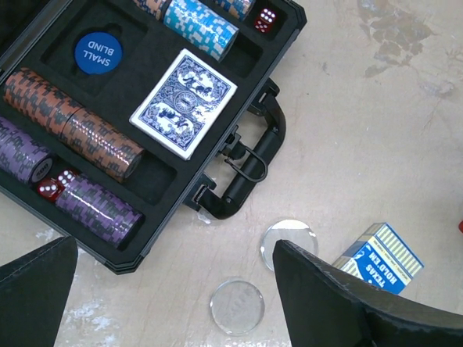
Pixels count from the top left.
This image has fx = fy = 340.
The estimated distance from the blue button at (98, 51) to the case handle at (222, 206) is 8 inches.
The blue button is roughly 2 inches across.
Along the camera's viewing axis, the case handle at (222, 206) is 14 inches out.
